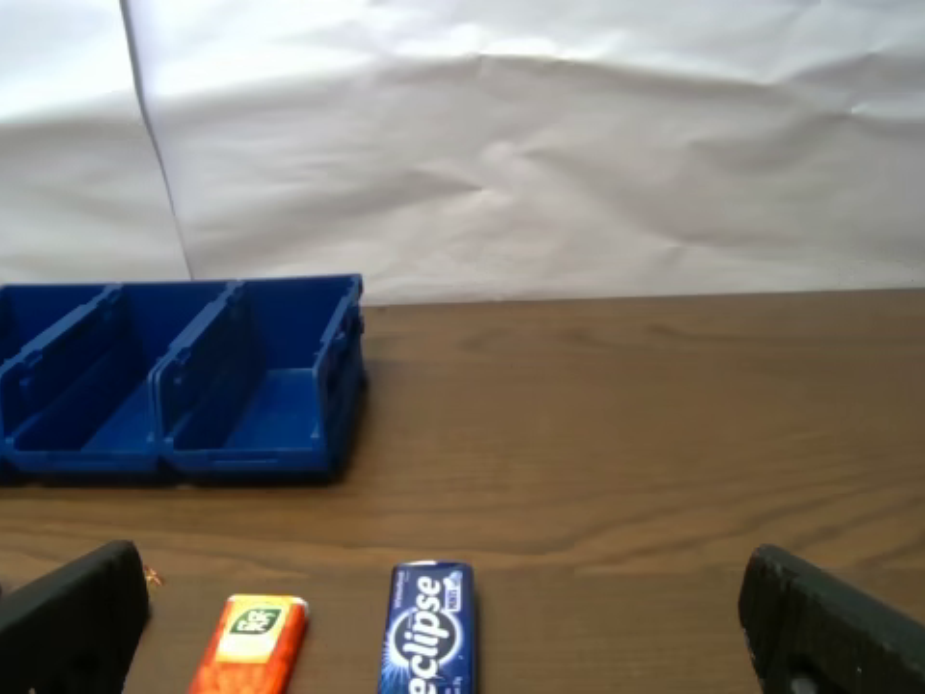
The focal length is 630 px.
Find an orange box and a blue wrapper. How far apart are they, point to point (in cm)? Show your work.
Orange box: at (247, 664), depth: about 26.5 cm
Blue wrapper: at (432, 608), depth: about 27.5 cm
Offset across the image: about 8.0 cm
Depth offset = 27.5 - 26.5 = 1.0 cm
Distance = sqrt(offset across the image^2 + depth offset^2) = sqrt(8.0^2 + 1.0^2) = 8.1 cm
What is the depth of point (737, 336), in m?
0.54
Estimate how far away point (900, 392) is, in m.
0.45
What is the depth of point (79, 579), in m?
0.07
